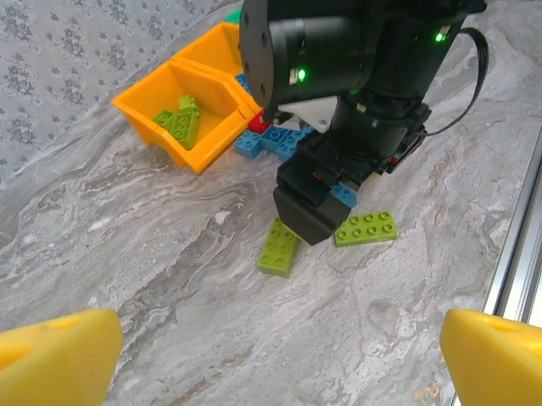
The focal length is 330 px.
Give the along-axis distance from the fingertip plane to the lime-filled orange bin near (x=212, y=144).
~36.7 cm

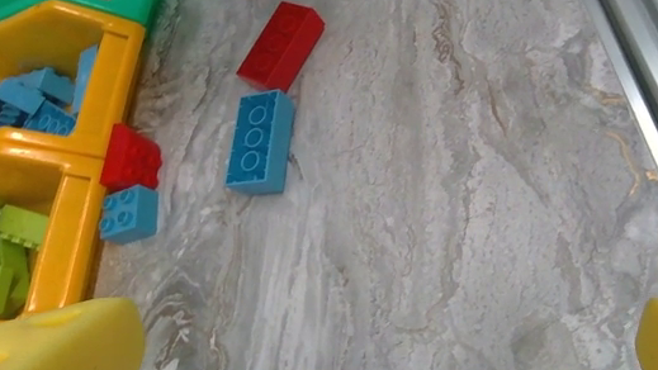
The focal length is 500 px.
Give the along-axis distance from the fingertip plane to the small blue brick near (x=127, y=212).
~20.9 cm

